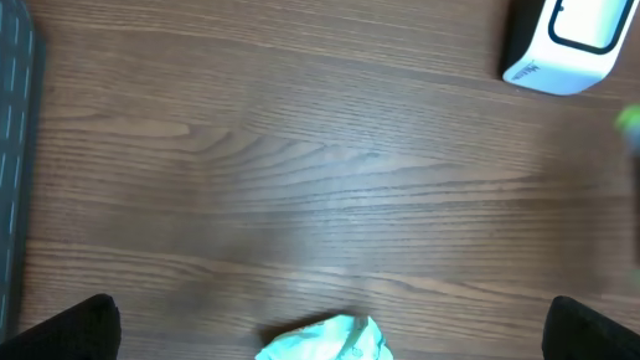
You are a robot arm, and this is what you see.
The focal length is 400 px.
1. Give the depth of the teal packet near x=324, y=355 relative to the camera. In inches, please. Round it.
roughly 14in
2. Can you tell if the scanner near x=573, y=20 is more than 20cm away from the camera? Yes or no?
yes
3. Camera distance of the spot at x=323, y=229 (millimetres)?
roughly 398mm
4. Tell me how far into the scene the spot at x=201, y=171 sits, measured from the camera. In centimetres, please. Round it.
roughly 39cm
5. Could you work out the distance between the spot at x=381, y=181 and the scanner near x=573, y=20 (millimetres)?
roughly 233mm
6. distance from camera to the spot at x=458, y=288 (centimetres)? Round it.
roughly 41cm
